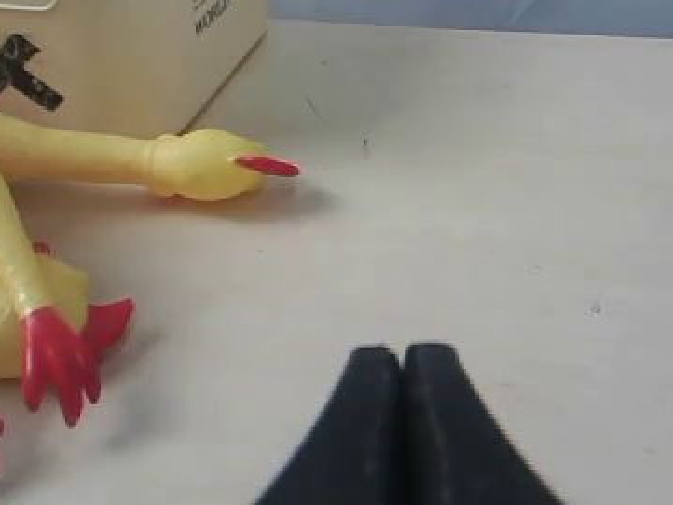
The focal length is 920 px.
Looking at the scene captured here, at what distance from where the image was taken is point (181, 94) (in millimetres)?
550

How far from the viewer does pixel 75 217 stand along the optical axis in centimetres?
49.7

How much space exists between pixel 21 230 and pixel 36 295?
0.093 ft

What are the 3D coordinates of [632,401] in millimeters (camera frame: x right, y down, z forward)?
(120, 60, 374)

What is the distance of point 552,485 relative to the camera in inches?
13.57

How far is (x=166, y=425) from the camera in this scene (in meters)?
0.377

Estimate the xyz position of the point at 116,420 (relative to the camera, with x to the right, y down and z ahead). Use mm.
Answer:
(-87, 66, 382)

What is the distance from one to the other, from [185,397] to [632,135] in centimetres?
31.6

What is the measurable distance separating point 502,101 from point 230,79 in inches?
7.30

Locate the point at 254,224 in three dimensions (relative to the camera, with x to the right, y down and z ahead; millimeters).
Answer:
(-43, -15, 486)

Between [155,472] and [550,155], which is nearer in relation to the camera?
[155,472]

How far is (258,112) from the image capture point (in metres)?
0.585

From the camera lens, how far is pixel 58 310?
0.381 metres

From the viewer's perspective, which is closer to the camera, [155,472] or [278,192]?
[155,472]

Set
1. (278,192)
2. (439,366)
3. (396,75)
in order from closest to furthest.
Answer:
1. (439,366)
2. (278,192)
3. (396,75)

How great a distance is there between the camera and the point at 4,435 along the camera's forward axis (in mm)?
378

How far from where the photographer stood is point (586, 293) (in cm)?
42.9

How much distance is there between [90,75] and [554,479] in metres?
0.324

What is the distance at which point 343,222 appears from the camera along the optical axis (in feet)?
1.588

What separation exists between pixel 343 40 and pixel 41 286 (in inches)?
14.10

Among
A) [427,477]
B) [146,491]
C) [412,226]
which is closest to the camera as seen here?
[427,477]

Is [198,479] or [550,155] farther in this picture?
[550,155]

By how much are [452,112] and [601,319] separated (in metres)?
0.207
